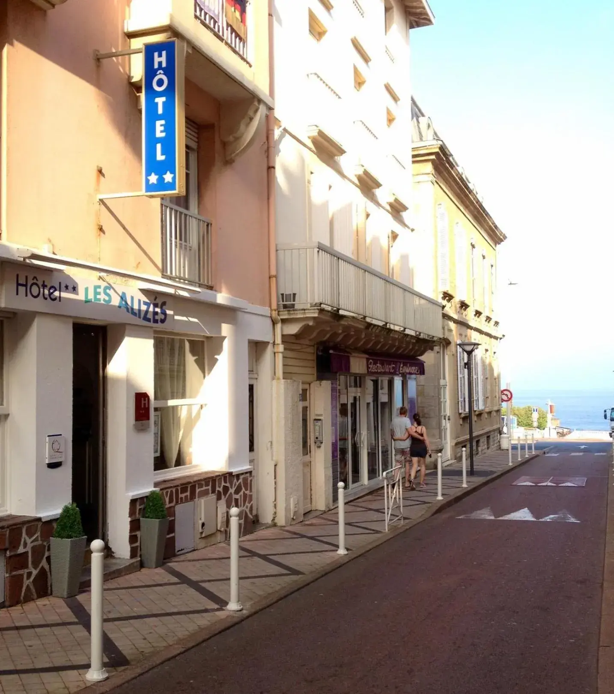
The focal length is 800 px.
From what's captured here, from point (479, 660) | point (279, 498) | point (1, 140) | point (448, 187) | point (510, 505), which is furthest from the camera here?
point (448, 187)

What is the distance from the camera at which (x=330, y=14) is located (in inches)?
623

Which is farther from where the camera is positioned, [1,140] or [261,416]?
[261,416]

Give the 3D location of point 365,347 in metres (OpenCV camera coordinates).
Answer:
(1.22, 0.00, 16.53)

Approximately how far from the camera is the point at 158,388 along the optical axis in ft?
32.9

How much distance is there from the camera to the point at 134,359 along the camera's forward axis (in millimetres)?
8922

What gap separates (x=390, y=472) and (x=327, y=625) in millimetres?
5973

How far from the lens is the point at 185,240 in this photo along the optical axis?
10203 millimetres

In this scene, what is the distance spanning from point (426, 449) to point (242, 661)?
1245 cm

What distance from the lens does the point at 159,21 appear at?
8.77 meters

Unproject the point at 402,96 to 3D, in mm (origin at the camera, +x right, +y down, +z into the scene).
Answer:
(2590, -6773, 21625)

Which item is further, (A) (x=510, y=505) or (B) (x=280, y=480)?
(A) (x=510, y=505)

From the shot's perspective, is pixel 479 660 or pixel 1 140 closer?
pixel 479 660

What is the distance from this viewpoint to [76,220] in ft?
26.2

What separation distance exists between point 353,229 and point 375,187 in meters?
1.82

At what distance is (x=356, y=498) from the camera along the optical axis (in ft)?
52.4

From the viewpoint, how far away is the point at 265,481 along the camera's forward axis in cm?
1225

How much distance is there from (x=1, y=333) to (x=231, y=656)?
366 cm

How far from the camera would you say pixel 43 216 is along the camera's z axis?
7.56 m

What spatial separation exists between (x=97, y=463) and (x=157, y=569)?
1.35 meters

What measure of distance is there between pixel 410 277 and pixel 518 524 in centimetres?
1036

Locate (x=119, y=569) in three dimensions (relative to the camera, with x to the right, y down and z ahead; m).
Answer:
(-1.96, 2.32, 8.32)

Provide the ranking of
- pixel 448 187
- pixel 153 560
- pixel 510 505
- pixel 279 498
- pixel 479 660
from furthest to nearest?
1. pixel 448 187
2. pixel 510 505
3. pixel 279 498
4. pixel 153 560
5. pixel 479 660
